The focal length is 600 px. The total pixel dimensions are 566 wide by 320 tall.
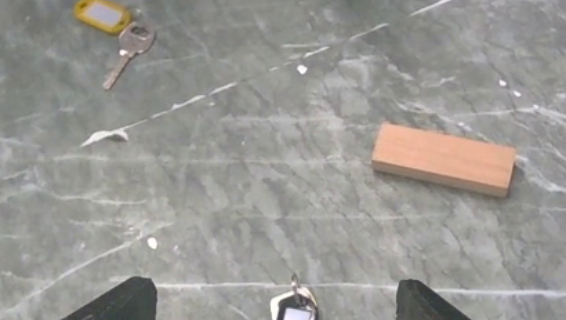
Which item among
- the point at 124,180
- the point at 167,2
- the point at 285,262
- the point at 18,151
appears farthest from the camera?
the point at 167,2

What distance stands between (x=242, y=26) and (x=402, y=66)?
0.112m

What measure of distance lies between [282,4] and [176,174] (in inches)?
5.35

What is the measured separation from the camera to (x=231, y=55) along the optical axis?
40.4cm

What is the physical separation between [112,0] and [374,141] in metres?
0.225

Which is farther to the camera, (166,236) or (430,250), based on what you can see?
(166,236)

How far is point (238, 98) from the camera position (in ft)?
1.277

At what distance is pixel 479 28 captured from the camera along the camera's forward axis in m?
0.374

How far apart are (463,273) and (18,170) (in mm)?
291

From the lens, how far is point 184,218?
36.1 cm

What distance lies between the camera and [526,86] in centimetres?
35.1

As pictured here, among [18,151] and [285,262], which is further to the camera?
[18,151]

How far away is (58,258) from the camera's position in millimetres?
367

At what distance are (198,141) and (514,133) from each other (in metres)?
0.189

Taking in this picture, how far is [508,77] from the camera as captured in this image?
0.355m

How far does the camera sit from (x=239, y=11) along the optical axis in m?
0.418

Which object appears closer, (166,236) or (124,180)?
(166,236)

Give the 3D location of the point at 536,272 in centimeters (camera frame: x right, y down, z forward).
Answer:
(13.2, 5.9, 30.5)

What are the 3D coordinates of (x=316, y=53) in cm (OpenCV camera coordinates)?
(2.2, -6.7, 39.1)

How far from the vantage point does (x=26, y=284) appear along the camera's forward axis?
1.194 feet

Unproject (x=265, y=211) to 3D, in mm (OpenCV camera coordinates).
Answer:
(-10, 31, 351)

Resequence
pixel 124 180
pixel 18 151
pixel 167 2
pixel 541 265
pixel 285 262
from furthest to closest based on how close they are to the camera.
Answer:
pixel 167 2 > pixel 18 151 > pixel 124 180 > pixel 285 262 > pixel 541 265

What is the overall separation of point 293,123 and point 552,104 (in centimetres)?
15.1
